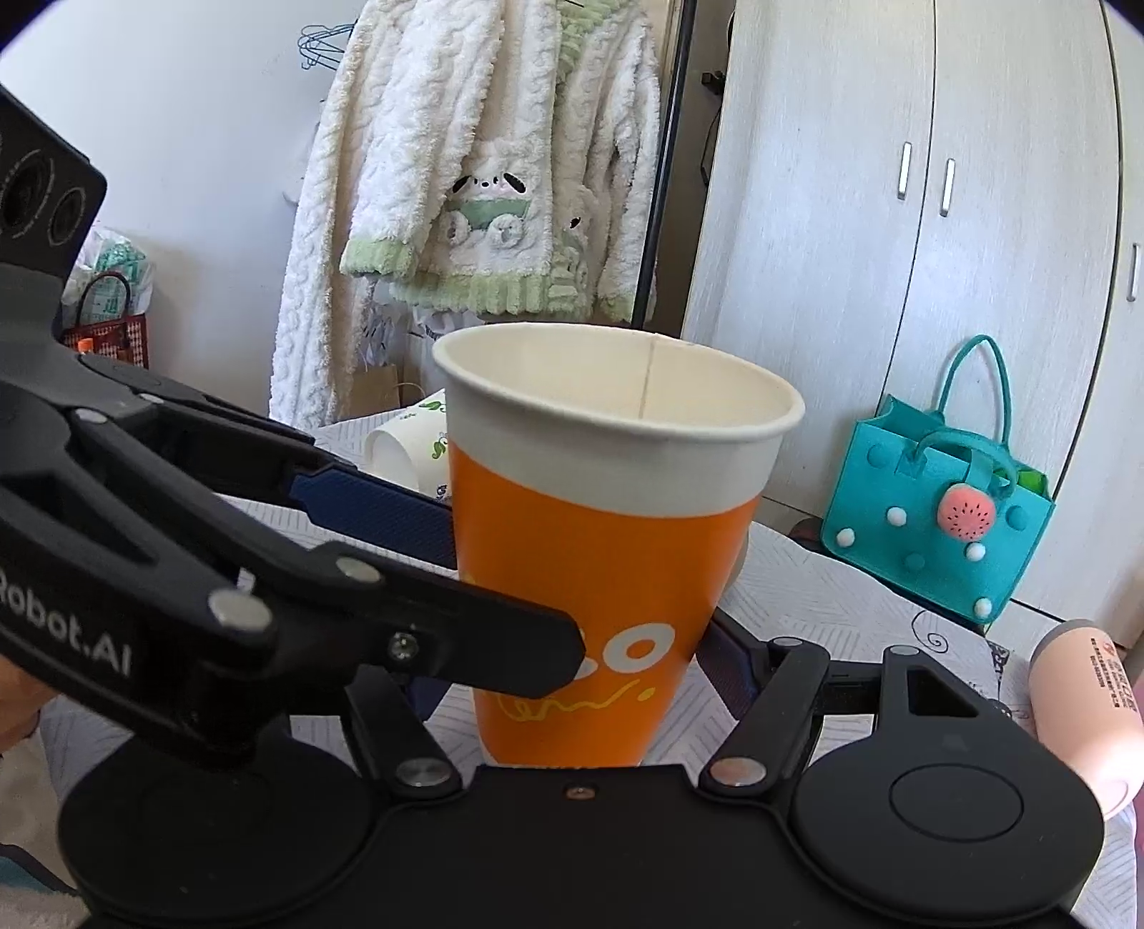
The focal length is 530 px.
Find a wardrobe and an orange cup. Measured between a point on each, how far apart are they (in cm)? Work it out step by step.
Wardrobe: pixel (915, 176), depth: about 57.5 cm
Orange cup: pixel (613, 459), depth: about 7.9 cm
Offset in the image plane: about 70.6 cm
Depth offset = 57.5 - 7.9 = 49.6 cm
Straight-line distance = sqrt(offset in the image plane^2 + depth offset^2) = sqrt(70.6^2 + 49.6^2) = 86.3 cm
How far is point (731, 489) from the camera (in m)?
0.086
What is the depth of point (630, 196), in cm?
77.0
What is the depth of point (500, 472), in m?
0.087
